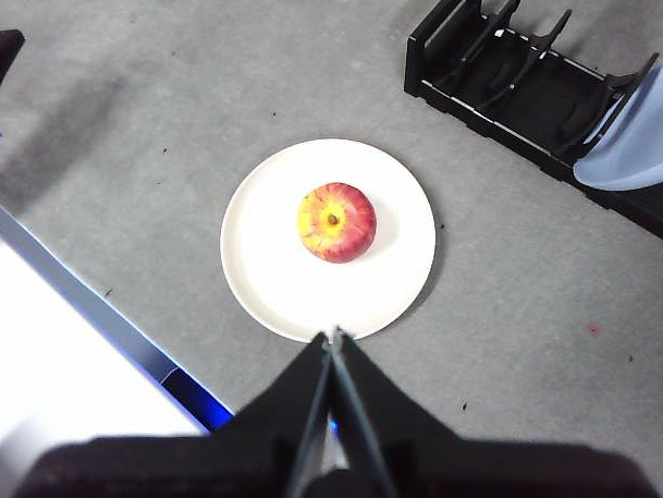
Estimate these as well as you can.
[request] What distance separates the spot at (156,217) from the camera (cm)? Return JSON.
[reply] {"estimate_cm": 50.2}
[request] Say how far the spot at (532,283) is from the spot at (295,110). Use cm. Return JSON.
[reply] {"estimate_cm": 29.8}
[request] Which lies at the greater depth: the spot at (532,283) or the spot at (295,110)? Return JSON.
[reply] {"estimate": "spot at (295,110)"}
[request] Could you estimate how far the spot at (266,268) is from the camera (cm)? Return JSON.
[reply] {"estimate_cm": 46.4}
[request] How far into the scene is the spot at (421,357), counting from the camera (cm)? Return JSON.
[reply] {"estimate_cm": 43.8}
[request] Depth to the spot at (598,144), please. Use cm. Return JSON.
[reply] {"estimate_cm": 44.5}
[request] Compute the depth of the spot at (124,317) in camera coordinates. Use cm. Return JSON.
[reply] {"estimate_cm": 47.1}
